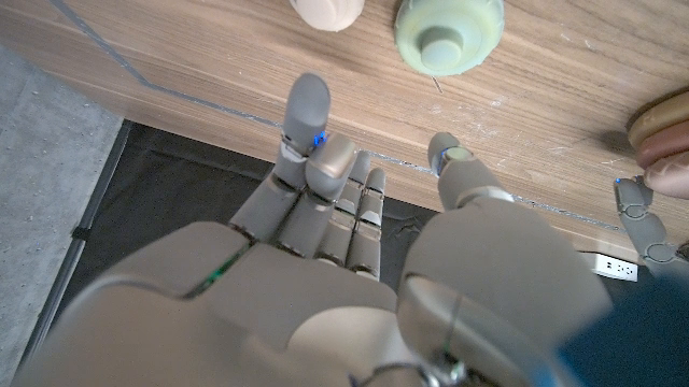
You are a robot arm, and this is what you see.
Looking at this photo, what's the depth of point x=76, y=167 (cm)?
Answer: 52.0 cm
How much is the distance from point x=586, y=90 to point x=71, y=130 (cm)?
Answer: 80.6 cm
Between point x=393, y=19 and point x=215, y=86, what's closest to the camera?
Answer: point x=393, y=19
